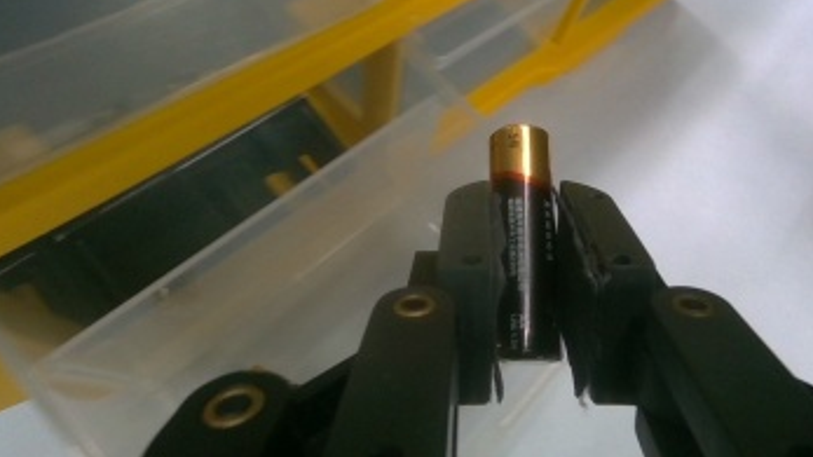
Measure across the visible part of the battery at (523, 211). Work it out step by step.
Actual span ≈ 4.2 cm
Endpoints: (520, 124), (529, 359)
Span in the image = sqrt((529 - 520)^2 + (359 - 124)^2) = 235 px
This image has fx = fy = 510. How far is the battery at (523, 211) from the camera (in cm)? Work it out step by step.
Distance = focal length * actual span / span in the image = 510 * 4.2 / 235 = 9.1 cm
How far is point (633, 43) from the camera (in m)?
0.33
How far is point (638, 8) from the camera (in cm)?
30.9
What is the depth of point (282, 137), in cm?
22.8
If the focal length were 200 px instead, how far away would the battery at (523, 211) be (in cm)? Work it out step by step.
Distance = focal length * actual span / span in the image = 200 * 4.2 / 235 = 3.6 cm
